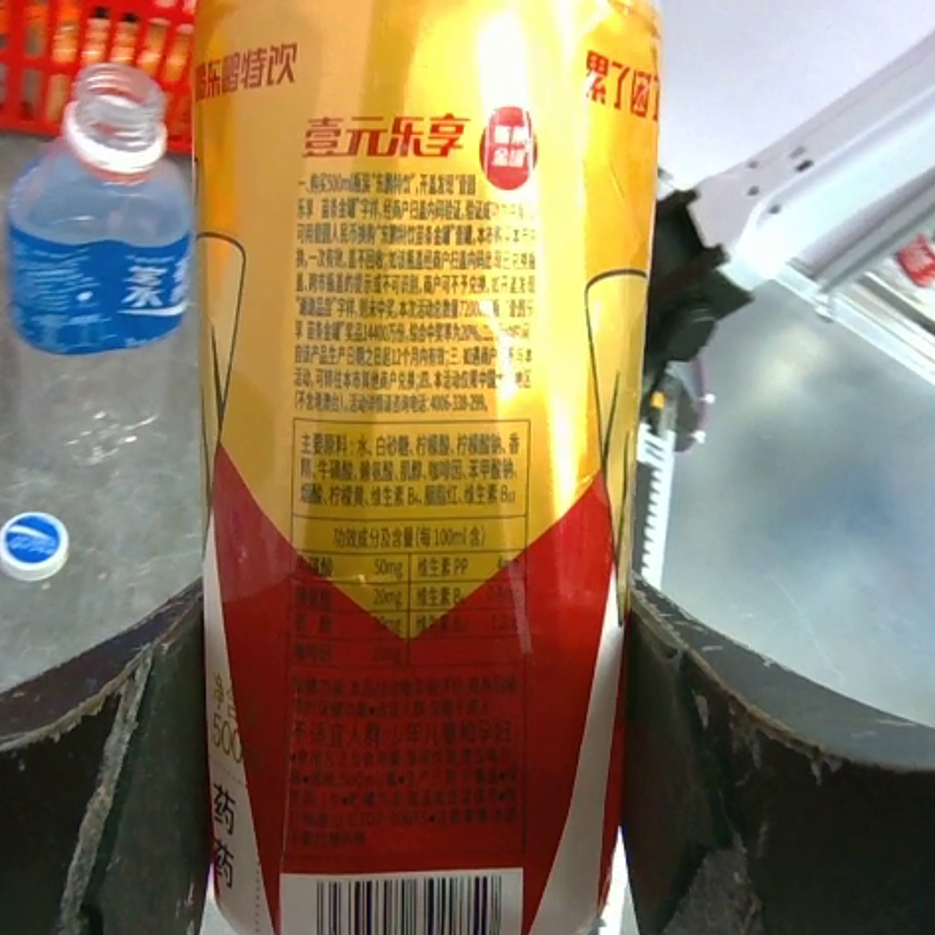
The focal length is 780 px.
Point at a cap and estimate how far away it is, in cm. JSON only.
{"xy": [34, 535], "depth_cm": 36.6}
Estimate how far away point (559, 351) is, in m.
0.100
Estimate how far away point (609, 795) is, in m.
0.110
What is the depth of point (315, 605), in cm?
9.8
